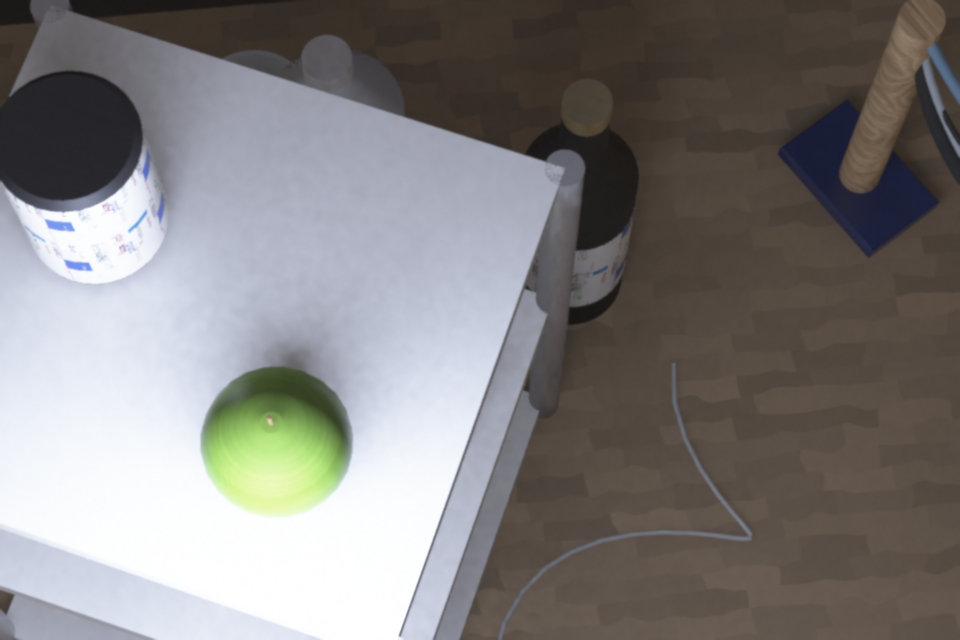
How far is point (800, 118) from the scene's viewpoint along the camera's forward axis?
1.73 meters

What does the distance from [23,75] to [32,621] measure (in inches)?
18.45

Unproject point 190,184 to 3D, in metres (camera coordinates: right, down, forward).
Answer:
(-0.153, -0.071, 1.250)

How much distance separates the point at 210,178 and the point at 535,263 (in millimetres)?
386

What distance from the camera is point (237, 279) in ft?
4.04

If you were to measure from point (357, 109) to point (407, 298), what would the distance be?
110 millimetres

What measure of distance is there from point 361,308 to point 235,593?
6.37 inches

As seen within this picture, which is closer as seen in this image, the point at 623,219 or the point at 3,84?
the point at 623,219

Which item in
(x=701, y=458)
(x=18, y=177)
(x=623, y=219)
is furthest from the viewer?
(x=701, y=458)

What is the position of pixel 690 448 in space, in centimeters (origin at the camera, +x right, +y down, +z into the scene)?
(14.6, 8.9, 164.7)

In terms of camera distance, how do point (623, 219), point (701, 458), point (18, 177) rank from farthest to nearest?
point (701, 458)
point (623, 219)
point (18, 177)

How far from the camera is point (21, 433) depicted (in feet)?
3.95

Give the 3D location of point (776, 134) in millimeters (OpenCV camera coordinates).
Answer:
(216, -135, 1727)

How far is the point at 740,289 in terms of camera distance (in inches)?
66.48

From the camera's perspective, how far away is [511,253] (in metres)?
1.24

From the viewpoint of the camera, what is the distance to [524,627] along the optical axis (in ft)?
5.28

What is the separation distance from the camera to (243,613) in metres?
1.39

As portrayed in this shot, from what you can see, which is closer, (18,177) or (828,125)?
(18,177)

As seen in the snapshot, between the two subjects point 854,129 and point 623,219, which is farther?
point 854,129

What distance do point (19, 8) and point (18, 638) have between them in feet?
2.29

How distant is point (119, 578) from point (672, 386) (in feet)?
1.48

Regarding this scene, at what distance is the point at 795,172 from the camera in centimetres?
171.2

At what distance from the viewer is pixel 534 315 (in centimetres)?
144.6
